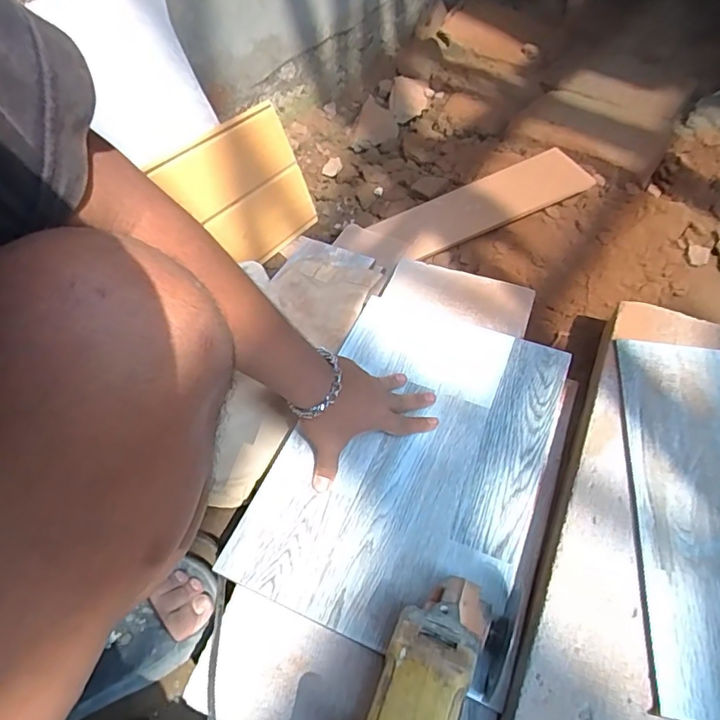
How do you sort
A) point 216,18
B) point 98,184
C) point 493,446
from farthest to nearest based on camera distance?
point 216,18
point 493,446
point 98,184

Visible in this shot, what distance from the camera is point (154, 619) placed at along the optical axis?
0.518m

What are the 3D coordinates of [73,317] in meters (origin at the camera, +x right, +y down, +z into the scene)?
(-0.121, -0.018, 0.223)

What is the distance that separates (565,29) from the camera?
3.907ft

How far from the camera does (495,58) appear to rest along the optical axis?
1.180 metres

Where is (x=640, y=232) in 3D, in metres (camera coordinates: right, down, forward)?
(0.460, -0.210, 0.868)

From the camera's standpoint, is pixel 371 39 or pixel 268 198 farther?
pixel 371 39

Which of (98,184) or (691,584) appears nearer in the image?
(98,184)

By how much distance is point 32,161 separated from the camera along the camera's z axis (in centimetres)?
24.4

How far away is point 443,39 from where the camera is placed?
1.201 metres

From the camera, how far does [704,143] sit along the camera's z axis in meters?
1.031

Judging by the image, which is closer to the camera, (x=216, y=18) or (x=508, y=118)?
(x=216, y=18)

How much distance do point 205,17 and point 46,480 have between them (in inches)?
31.51

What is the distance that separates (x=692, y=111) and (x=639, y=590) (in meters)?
1.016

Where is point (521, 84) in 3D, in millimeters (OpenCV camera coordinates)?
(341, -584, 1119)

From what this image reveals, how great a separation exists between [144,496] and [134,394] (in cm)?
4.8

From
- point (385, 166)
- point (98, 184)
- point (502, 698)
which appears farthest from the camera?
point (385, 166)

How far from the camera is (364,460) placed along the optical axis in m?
0.578

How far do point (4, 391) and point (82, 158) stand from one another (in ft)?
0.419

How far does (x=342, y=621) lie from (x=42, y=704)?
287 millimetres

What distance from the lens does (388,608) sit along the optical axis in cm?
49.1

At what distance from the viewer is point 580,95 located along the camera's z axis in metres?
1.074

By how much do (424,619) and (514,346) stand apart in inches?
14.36
